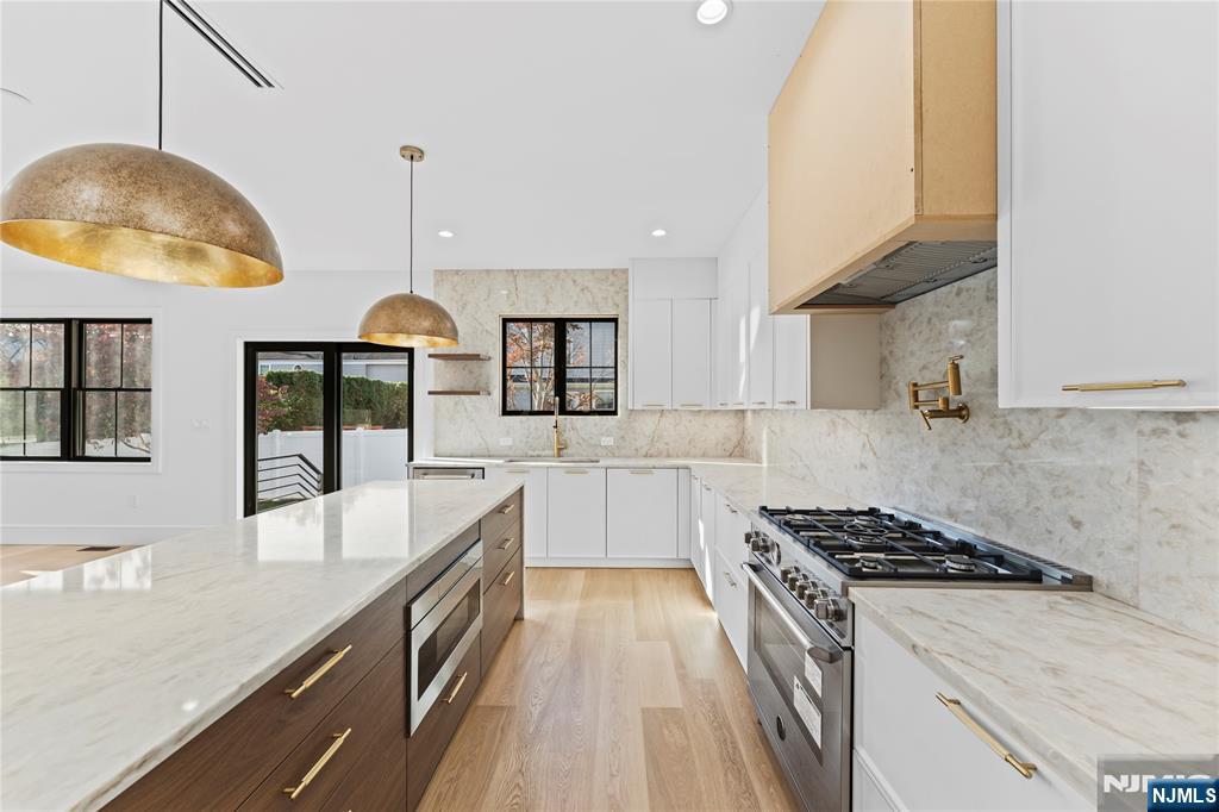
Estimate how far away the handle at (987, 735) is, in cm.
77.4
